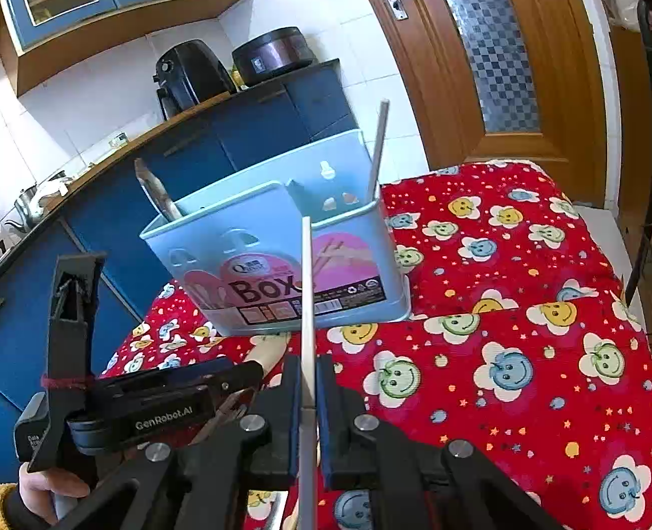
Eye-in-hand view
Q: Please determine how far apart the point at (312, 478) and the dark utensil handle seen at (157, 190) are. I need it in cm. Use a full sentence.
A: The Euclidean distance from the point at (312, 478) to the dark utensil handle seen at (157, 190) measures 27.3 centimetres.
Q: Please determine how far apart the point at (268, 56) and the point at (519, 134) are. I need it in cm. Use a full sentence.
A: The Euclidean distance from the point at (268, 56) to the point at (519, 134) measures 105.0 centimetres.
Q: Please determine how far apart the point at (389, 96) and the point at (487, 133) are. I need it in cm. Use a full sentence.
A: The Euclidean distance from the point at (389, 96) to the point at (487, 133) measures 45.4 centimetres.
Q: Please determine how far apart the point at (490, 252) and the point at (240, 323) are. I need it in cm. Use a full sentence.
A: The Euclidean distance from the point at (490, 252) to the point at (240, 323) measures 24.0 centimetres.
